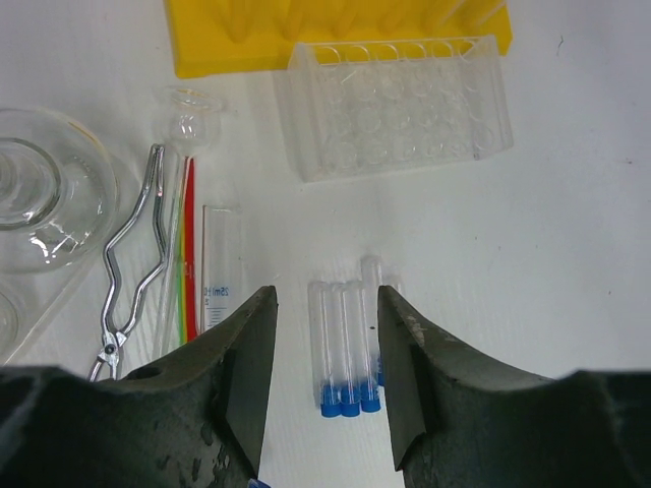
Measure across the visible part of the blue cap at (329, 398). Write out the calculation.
Physical size: about 1.9 cm
Edges: (327, 384), (332, 416)
Size in the image = sqrt((332 - 327)^2 + (416 - 384)^2) = 32 px
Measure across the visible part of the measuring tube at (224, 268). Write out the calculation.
Physical size: about 2.3 cm
Edges: (201, 268), (241, 269)
Size in the image = sqrt((241 - 201)^2 + (269 - 268)^2) = 40 px
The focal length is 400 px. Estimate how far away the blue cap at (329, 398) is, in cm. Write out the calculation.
Depth = focal length * physical size / size in the image = 400 * 1.9 / 32 = 23.8 cm
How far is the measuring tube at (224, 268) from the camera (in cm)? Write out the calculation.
Depth = focal length * physical size / size in the image = 400 * 2.3 / 40 = 23.0 cm
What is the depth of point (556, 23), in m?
0.310
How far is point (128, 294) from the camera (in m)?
0.229
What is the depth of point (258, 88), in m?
0.252
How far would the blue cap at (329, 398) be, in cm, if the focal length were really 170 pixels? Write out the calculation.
Depth = focal length * physical size / size in the image = 170 * 1.9 / 32 = 10.1 cm
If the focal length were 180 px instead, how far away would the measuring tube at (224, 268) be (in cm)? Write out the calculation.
Depth = focal length * physical size / size in the image = 180 * 2.3 / 40 = 10.3 cm
